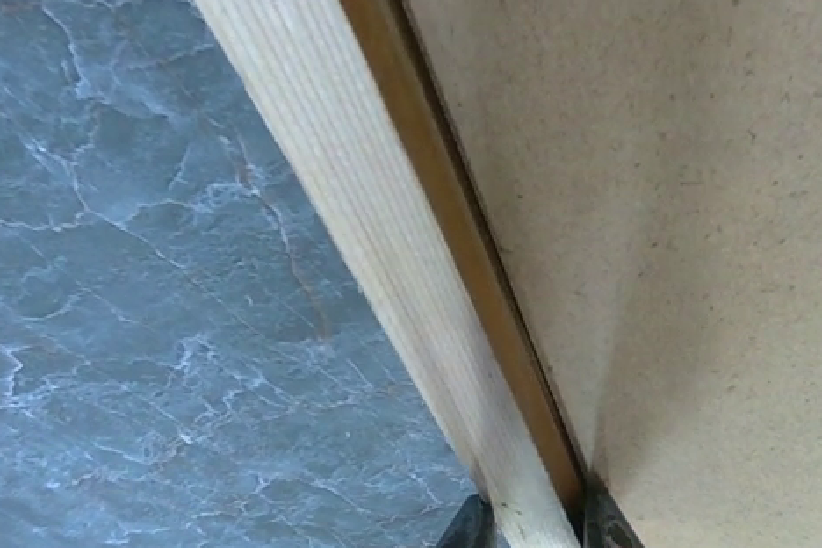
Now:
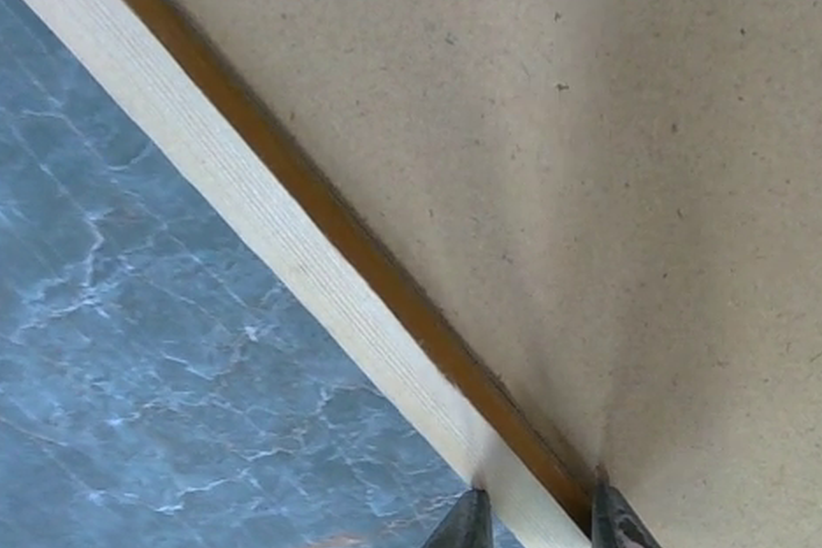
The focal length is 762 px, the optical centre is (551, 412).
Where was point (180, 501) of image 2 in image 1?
[125, 538]
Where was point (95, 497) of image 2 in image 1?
[38, 531]
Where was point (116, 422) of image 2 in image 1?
[54, 485]
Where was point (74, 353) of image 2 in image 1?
[2, 438]
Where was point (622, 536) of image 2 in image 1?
on the gripper
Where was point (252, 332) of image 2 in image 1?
[186, 439]
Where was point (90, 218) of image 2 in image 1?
[6, 350]
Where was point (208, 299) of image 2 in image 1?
[139, 414]
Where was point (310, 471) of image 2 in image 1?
[252, 527]
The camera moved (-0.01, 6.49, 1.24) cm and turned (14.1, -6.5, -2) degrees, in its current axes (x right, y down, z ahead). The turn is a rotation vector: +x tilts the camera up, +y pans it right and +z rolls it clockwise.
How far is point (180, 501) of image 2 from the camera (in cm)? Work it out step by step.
In image 1: (125, 538)
Lens distortion: small
Corrected for the turn = (125, 538) rotated by (-14.1, 6.5, 2) degrees = (200, 715)
Disparity in y = 715 - 501 = 214 px
Pixels from centre = 715 - 412 = 303 px
Depth = (focal length · move down - pixels from centre · move ahead) / disparity = (762 · 6.49 - 303 · 1.24) / 214 = (4945.38 - 375.72) / 214 = 4569.66 / 214 = 21.4 cm
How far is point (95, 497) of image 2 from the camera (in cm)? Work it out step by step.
In image 1: (38, 531)
Lens distortion: small
Corrected for the turn = (38, 531) rotated by (-14.1, 6.5, 2) degrees = (120, 702)
Disparity in y = 702 - 497 = 205 px
Pixels from centre = 702 - 412 = 290 px
Depth = (focal length · move down - pixels from centre · move ahead) / disparity = (762 · 6.49 - 290 · 1.24) / 205 = (4945.38 - 359.6) / 205 = 4585.78 / 205 = 22.4 cm
